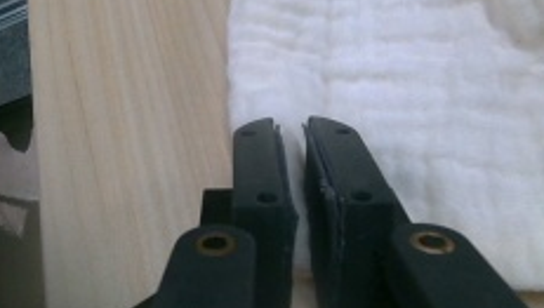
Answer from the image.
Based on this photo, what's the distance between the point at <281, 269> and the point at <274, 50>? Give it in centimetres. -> Around 7.4 cm.
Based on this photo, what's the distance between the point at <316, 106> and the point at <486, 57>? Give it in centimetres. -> Around 4.4 cm.
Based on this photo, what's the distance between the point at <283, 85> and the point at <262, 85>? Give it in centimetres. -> Around 0.6 cm.
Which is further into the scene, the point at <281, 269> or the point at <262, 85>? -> I think the point at <262, 85>.
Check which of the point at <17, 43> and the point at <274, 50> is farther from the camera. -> Farther: the point at <17, 43>
